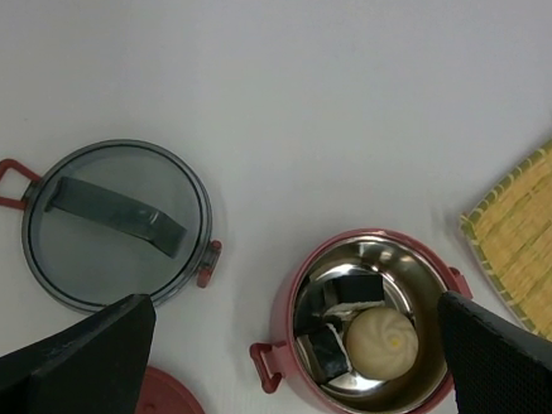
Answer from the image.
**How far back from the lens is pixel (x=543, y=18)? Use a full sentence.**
Looking through the camera, pixel (x=543, y=18) is about 0.574 m away.

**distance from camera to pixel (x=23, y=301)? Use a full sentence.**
Pixel (x=23, y=301) lies at roughly 0.373 m from the camera.

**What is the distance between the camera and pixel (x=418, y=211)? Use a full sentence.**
The estimated depth of pixel (x=418, y=211) from the camera is 0.464 m.

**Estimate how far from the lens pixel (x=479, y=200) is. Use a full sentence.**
The camera sees pixel (x=479, y=200) at a depth of 0.481 m.

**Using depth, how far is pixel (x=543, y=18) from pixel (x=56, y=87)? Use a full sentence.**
The vector from pixel (x=543, y=18) to pixel (x=56, y=87) has a length of 0.531 m.

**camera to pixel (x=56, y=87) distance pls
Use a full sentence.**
The photo places pixel (x=56, y=87) at a depth of 0.432 m.

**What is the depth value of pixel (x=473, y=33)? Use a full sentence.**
Looking through the camera, pixel (x=473, y=33) is about 0.545 m away.

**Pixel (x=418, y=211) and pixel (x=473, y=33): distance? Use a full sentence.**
The Euclidean distance from pixel (x=418, y=211) to pixel (x=473, y=33) measures 0.225 m.

